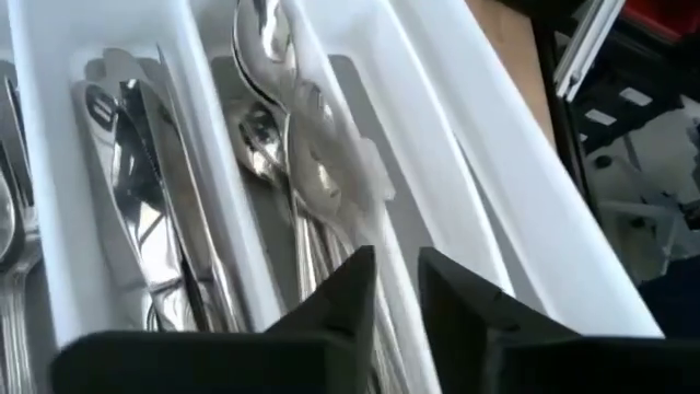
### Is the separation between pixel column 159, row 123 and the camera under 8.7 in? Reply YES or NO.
YES.

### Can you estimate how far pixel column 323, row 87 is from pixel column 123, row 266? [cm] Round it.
They're about 12 cm apart.

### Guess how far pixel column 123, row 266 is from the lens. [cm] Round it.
It's about 14 cm away.

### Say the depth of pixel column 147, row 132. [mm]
Pixel column 147, row 132 sits about 164 mm away.

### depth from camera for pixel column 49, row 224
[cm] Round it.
Somewhere near 11 cm.

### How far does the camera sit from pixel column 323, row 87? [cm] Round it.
19 cm, roughly.

